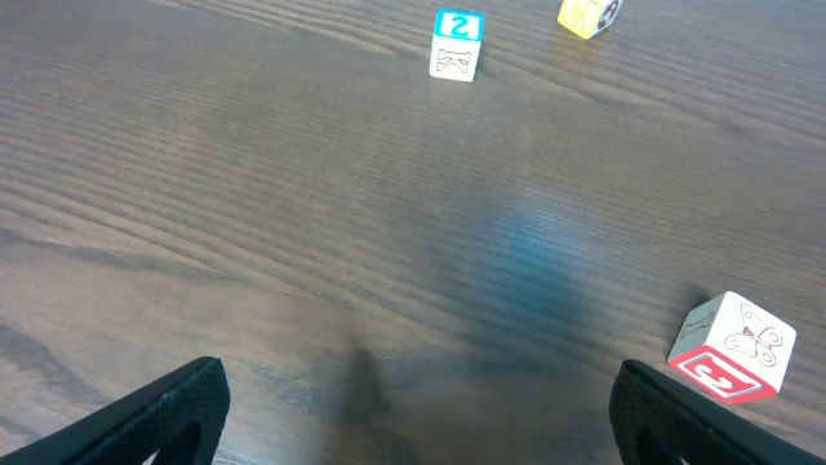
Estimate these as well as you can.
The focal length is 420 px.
Nudging the cube located at (589, 20) sideways with fingers on its right side in the camera's view: away from the gripper or toward the gripper?
Answer:
Toward the gripper
Would the cube located at (589, 20) lead if the cube located at (589, 20) and the block located at (729, 354) got reeled in toward the camera together?
Answer:
No
With a depth crop keeping only points closer than some threshold, which of the block located at (729, 354) or the cube located at (589, 20) could be kept while the other is removed?
Answer:
The block
